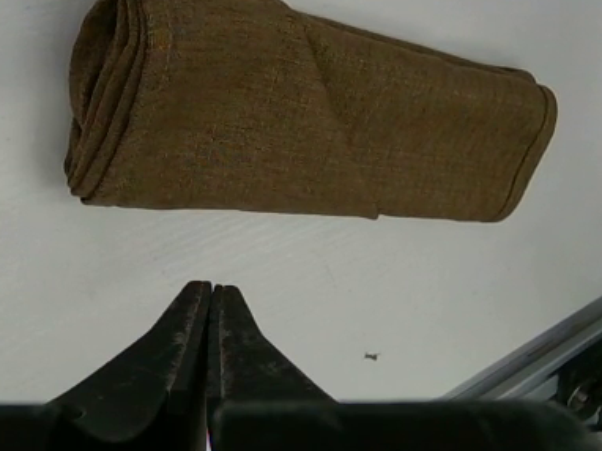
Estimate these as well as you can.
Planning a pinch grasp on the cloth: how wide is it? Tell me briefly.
The width of the cloth is 8.3cm.
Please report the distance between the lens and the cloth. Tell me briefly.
Relative to the camera, the cloth sits at a depth of 23.5cm.
